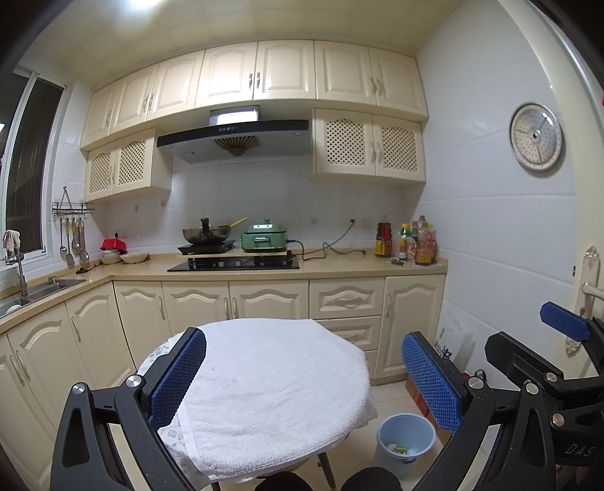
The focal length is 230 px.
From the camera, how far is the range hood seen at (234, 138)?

129.0 centimetres.

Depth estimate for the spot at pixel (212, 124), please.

125.5 centimetres.

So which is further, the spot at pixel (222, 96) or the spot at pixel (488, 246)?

The spot at pixel (222, 96).

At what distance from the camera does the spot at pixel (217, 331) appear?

56.5 centimetres.

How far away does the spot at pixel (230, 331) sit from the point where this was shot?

56.9 centimetres.

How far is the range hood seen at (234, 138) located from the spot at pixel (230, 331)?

122.1 centimetres.

